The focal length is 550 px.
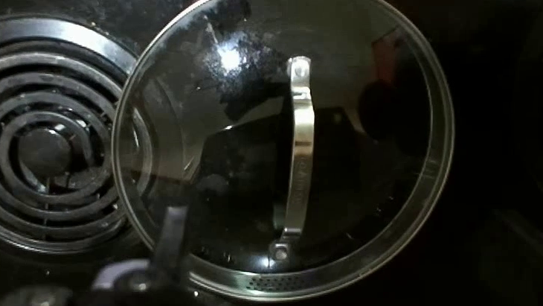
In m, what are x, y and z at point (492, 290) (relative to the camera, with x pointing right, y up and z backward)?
(0.175, -0.110, -0.447)

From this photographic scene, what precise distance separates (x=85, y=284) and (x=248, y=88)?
204mm

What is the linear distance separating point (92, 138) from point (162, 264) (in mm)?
266

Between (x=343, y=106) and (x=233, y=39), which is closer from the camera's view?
(x=233, y=39)

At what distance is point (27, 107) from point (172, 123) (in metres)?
0.099

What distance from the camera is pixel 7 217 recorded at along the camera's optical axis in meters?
0.377

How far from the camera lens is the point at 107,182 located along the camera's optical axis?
384 mm

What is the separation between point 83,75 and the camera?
353mm

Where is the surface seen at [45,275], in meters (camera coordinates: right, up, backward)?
(-0.175, -0.094, -0.407)

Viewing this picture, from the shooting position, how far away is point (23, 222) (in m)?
0.380

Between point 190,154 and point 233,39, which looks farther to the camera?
point 190,154

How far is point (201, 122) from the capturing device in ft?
1.180

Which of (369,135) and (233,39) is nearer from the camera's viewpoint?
(233,39)

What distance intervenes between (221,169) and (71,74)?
0.118 m

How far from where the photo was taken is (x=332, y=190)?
393 mm

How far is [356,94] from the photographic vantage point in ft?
1.177

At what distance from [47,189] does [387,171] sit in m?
0.240

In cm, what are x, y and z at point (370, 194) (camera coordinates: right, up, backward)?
(7.0, -3.0, -39.5)

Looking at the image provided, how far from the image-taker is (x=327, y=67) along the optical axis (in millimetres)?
348

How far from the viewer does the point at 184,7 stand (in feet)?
1.145
